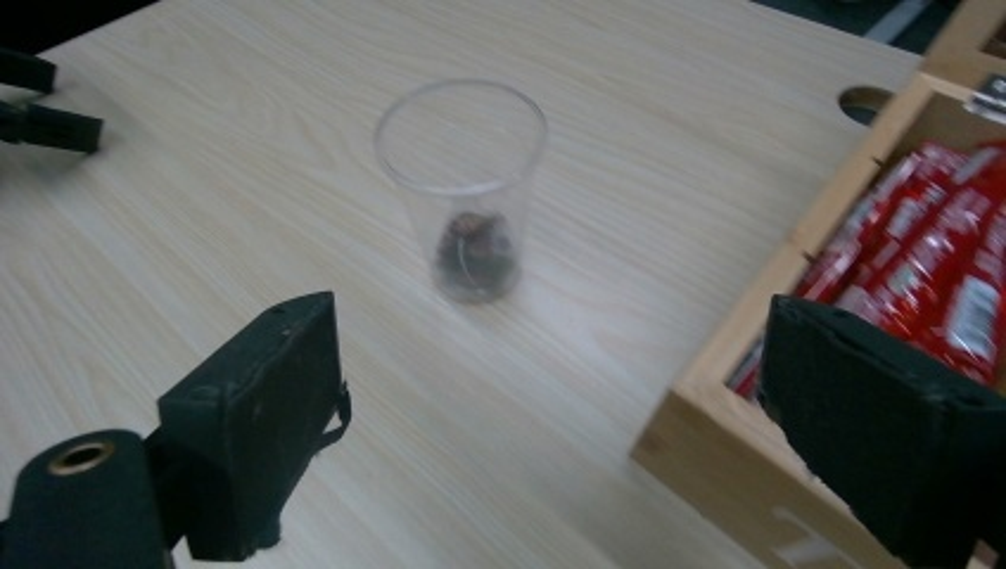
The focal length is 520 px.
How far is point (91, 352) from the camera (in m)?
0.260
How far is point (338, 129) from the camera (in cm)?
35.5
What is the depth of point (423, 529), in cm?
21.1
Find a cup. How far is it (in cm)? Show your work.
Pixel: (463, 131)
Edges: (432, 278), (472, 78)
Apparent size = sqrt((472 - 432)^2 + (278 - 78)^2) = 204 px
True size ≈ 9.6 cm
Depth = focal length * true size / apparent size = 520 * 9.6 / 204 = 24.5 cm
